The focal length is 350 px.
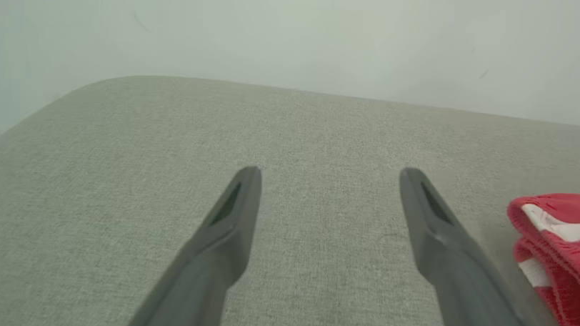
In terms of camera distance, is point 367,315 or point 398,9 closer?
point 367,315

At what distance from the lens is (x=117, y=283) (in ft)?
0.661

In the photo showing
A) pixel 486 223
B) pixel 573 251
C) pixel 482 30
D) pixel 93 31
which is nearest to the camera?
pixel 573 251

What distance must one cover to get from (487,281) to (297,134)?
272mm

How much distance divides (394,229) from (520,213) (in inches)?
3.02

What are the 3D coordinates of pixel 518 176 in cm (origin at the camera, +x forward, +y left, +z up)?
(28.5, -20.1, -1.2)

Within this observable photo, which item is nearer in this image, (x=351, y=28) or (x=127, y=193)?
(x=127, y=193)

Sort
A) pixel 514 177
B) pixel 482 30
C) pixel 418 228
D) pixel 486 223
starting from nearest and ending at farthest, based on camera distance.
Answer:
1. pixel 418 228
2. pixel 486 223
3. pixel 514 177
4. pixel 482 30

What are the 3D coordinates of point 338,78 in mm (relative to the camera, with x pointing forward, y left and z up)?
(608, -88, 149)

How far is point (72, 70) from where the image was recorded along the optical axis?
26.15 inches

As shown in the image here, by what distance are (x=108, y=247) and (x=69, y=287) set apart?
3.0 centimetres

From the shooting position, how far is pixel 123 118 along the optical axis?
0.358m

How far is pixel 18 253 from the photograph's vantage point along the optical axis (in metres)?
0.219

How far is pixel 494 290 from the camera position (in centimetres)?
6.4

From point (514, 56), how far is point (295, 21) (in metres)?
0.371

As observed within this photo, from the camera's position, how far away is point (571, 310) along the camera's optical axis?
0.167m

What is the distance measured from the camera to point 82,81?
2.213 ft

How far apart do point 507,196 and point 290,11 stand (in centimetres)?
43.8

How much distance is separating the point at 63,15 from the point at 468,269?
0.739m

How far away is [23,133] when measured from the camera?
0.345 meters

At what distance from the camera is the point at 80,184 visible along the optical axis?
0.884ft

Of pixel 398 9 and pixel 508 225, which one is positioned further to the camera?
pixel 398 9

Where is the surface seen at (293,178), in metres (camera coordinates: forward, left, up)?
(0.273, -0.003, -0.012)
